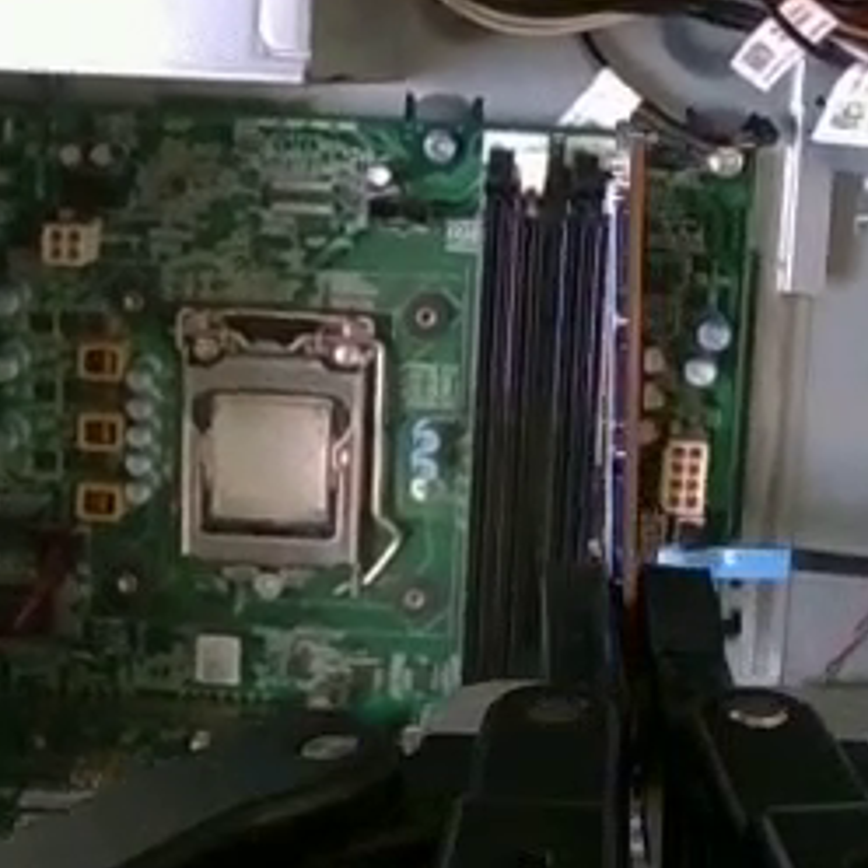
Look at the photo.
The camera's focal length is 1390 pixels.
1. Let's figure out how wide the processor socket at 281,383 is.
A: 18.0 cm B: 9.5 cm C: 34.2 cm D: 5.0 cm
D
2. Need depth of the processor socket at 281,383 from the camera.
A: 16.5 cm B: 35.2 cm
B
